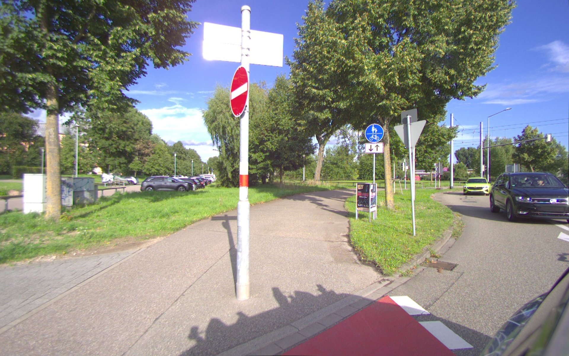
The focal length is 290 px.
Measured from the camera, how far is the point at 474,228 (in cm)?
839

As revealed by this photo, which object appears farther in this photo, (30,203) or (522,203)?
(30,203)

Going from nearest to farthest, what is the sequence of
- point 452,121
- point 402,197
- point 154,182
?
point 402,197 < point 154,182 < point 452,121

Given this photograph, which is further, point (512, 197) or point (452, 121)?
point (452, 121)

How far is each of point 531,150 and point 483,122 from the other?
13.2 metres

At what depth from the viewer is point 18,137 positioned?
58341mm

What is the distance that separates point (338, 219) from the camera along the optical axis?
1000 centimetres

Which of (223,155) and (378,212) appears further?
(223,155)

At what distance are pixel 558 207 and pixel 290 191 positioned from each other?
1359 centimetres

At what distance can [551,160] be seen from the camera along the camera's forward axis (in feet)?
148

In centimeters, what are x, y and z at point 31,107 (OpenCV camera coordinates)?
(-709, -183, 838)

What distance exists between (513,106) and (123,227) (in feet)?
152

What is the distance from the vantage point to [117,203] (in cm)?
1299

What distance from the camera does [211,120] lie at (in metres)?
28.3

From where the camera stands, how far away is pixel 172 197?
16.1m

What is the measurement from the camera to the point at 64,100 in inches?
348

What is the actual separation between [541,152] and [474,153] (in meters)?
12.4

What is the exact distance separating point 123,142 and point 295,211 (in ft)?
212

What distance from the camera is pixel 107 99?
7707 mm

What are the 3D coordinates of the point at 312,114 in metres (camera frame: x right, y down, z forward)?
(1.16, -2.09, 10.70)

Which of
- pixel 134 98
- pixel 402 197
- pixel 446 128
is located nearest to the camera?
pixel 134 98

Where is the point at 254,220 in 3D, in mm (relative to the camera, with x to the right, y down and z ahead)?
(-833, 1393, 9345)

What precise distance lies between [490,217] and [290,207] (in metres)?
7.56
